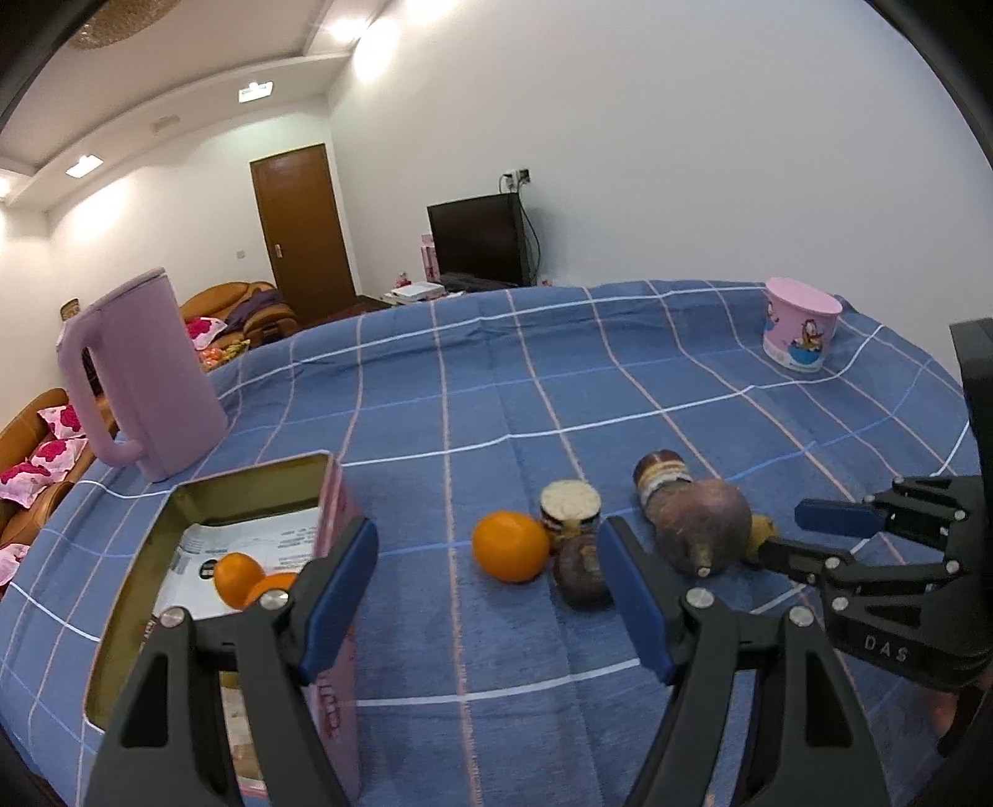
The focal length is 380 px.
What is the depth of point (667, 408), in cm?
29.4
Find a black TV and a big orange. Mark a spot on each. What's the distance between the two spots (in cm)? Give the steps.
Black TV: pixel (481, 239), depth: about 167.6 cm
Big orange: pixel (508, 542), depth: about 17.5 cm
Offset in the image plane: about 94.7 cm
Depth offset = 167.6 - 17.5 = 150.1 cm
Distance = sqrt(offset in the image plane^2 + depth offset^2) = sqrt(94.7^2 + 150.1^2) = 177.5 cm
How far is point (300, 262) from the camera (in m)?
3.577
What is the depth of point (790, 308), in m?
0.292
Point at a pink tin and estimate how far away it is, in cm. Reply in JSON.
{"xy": [801, 315], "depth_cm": 28.4}
